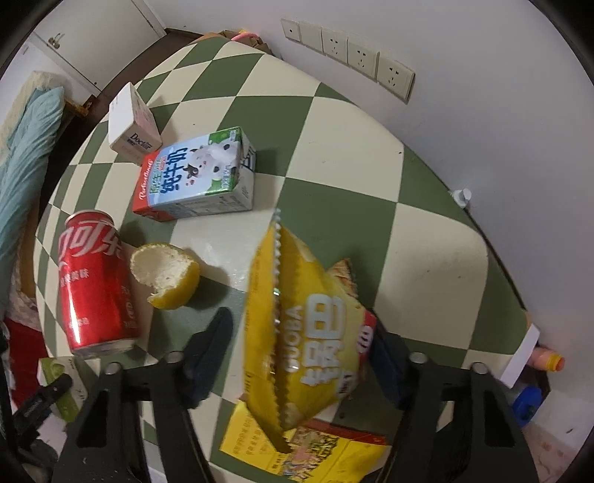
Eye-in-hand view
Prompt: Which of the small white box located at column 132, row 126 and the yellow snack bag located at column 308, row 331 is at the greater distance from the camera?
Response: Looks like the small white box.

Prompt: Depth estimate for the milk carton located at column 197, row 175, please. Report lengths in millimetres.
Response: Depth: 125 mm.

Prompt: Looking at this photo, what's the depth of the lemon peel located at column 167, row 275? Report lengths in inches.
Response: Somewhere near 5.1 in.

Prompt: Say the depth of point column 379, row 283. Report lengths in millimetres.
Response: Roughly 129 mm.

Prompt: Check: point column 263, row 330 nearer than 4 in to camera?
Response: Yes.

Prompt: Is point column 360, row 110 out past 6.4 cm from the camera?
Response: Yes.

